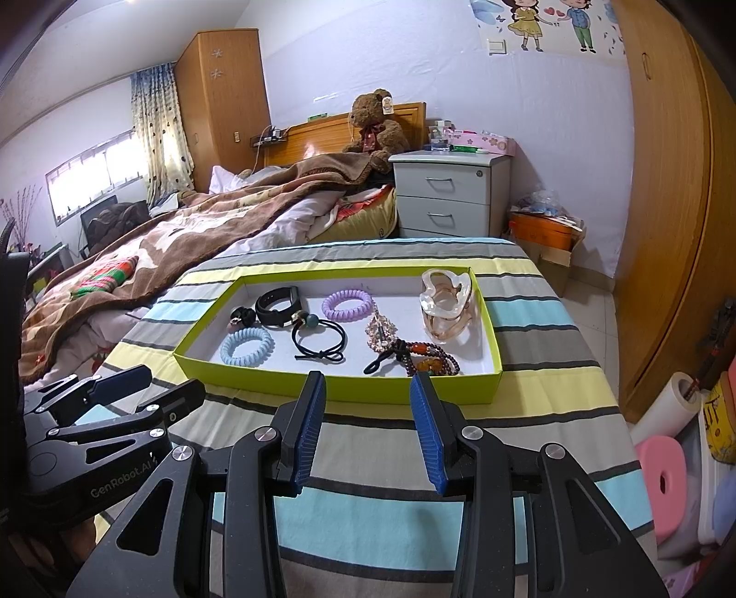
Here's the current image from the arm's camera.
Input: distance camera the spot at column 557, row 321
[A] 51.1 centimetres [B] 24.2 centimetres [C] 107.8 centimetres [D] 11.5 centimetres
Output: B
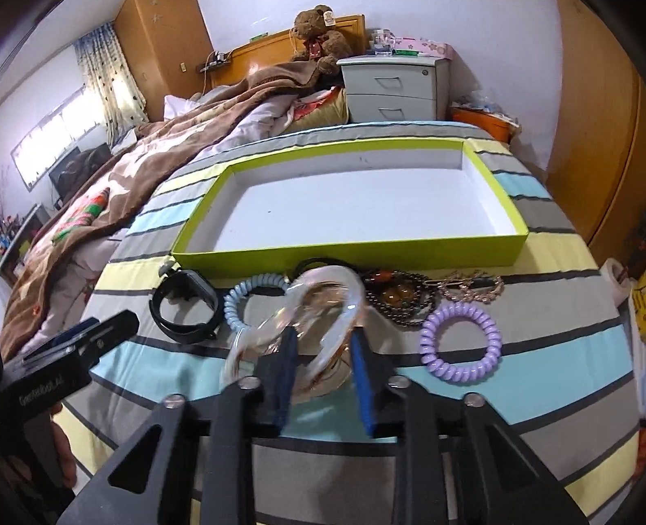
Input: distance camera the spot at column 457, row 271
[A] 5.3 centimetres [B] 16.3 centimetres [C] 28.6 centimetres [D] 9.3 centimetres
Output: B
